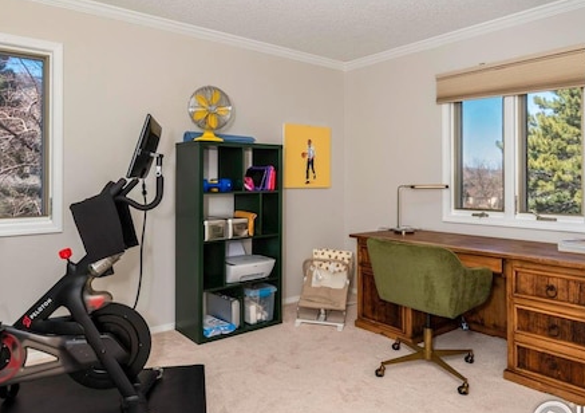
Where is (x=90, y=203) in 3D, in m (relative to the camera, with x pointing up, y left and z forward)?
(0.02, 1.08, 2.28)

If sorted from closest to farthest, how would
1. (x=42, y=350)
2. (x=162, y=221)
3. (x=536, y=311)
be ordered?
1. (x=42, y=350)
2. (x=536, y=311)
3. (x=162, y=221)

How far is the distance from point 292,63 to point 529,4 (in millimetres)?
1972

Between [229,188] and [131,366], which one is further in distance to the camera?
[229,188]

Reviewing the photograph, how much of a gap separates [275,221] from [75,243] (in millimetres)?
1565

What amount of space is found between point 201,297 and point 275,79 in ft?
6.83

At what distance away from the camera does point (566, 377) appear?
258cm

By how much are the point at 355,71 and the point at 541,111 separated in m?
1.83

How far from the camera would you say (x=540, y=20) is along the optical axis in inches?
126

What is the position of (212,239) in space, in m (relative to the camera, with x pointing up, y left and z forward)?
(-0.24, 0.61, 3.29)

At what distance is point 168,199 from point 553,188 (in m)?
2.87

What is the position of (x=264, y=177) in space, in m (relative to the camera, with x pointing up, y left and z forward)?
(0.25, 0.24, 3.68)

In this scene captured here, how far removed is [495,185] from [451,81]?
0.93 metres

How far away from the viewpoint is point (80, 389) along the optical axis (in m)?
2.47

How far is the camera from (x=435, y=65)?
3.84m

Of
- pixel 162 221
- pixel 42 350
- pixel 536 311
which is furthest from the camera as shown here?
pixel 162 221

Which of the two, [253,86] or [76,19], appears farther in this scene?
[253,86]

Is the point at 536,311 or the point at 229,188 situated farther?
the point at 229,188

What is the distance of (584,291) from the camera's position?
8.18ft

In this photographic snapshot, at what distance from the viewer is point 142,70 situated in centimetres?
323

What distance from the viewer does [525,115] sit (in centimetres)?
339

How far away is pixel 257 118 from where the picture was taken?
12.9ft

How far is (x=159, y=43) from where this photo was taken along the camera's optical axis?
3.31m
